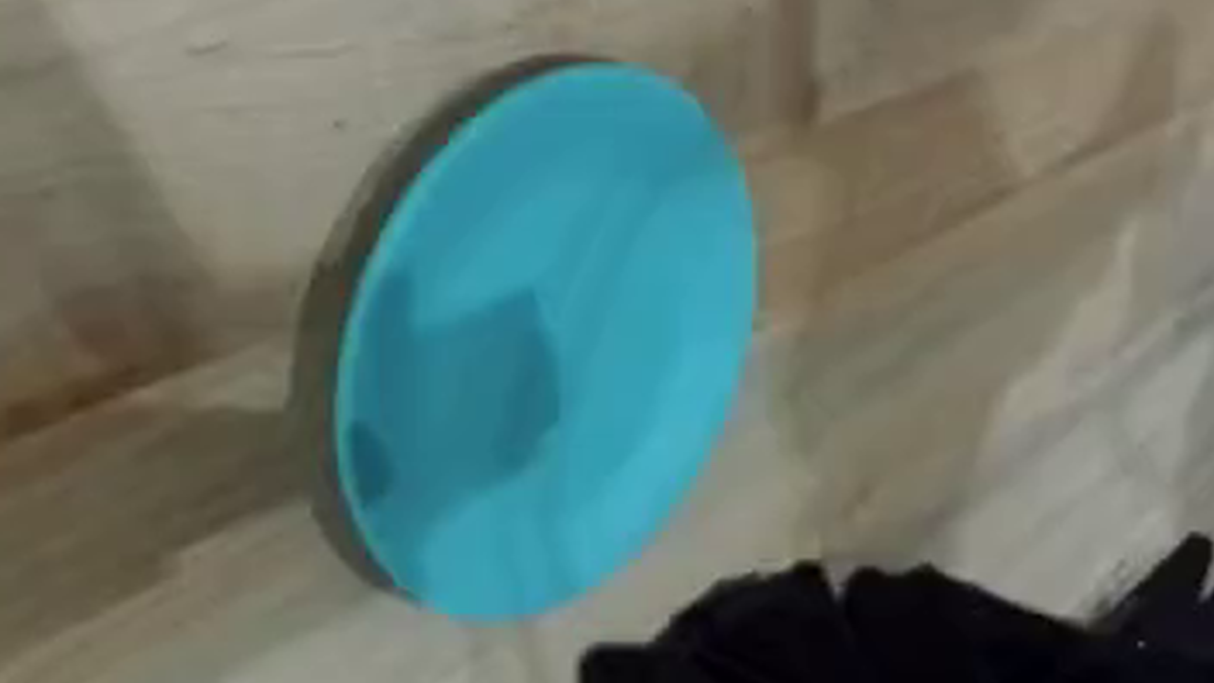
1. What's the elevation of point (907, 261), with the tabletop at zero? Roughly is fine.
About 0 cm
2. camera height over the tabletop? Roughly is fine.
About 18 cm
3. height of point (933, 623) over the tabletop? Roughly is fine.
About 12 cm
